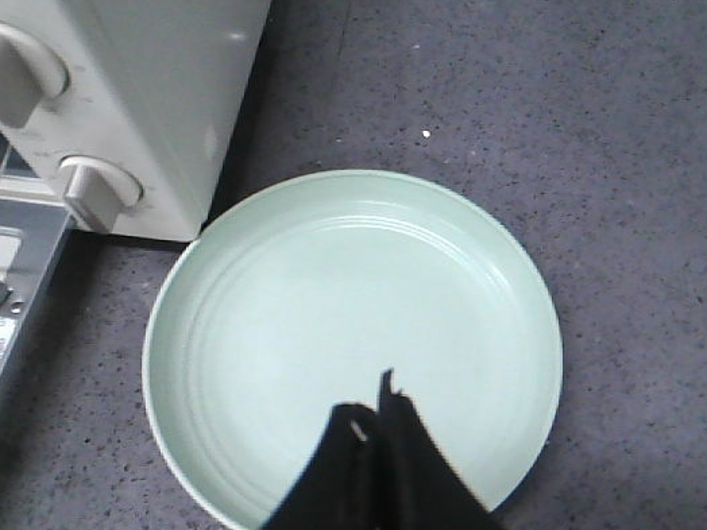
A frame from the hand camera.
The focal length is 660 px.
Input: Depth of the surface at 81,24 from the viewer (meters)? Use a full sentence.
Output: Measured from the camera, the surface at 81,24 is 0.219 m away.
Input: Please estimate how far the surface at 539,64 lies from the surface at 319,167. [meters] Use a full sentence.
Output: The direct distance between the surface at 539,64 and the surface at 319,167 works out to 0.159 m.
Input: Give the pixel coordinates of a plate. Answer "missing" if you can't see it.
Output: 354,239
